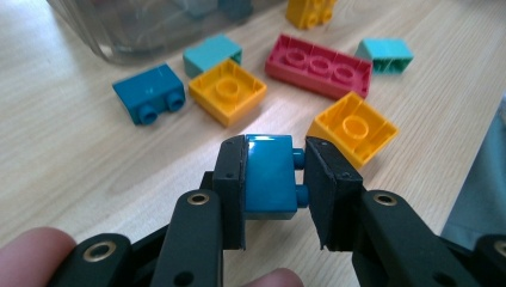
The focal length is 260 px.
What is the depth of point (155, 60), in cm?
16.2
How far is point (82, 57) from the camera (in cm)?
16.3
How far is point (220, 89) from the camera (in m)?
0.147
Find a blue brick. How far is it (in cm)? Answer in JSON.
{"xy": [149, 92], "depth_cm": 13.4}
